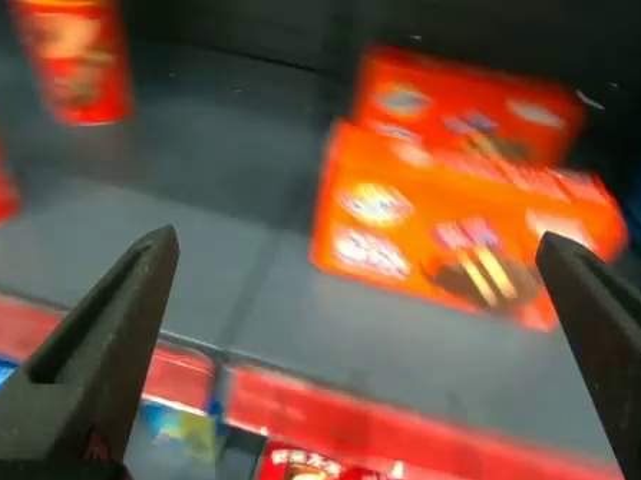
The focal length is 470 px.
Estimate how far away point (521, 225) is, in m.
0.280
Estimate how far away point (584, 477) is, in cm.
27.4
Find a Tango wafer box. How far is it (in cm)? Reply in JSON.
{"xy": [303, 479], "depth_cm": 53.1}
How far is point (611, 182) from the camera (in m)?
0.443
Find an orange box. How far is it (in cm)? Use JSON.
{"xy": [436, 217], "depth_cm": 29.1}
